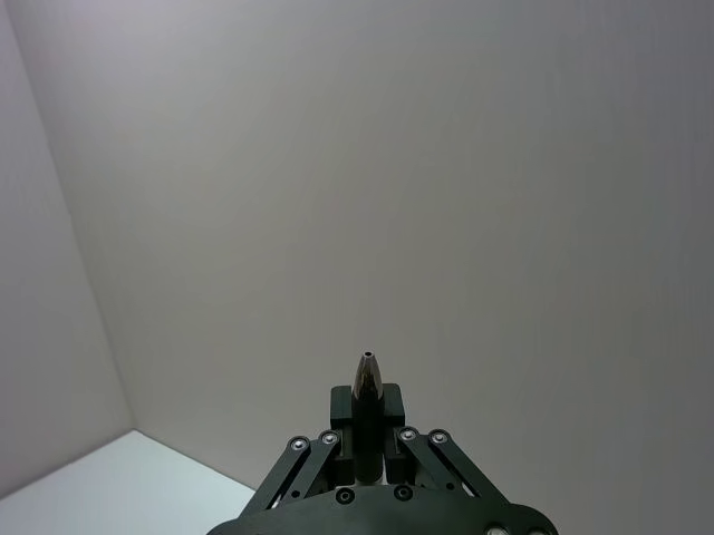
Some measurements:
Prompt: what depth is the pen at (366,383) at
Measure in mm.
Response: approximately 141 mm

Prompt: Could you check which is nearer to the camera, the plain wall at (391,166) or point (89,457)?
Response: the plain wall at (391,166)

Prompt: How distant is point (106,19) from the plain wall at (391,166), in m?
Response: approximately 0.447 m

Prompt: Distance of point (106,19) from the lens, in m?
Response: approximately 0.531 m

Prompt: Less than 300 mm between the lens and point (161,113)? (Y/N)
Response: N

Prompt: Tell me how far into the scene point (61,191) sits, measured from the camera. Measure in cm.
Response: approximately 70.2 cm

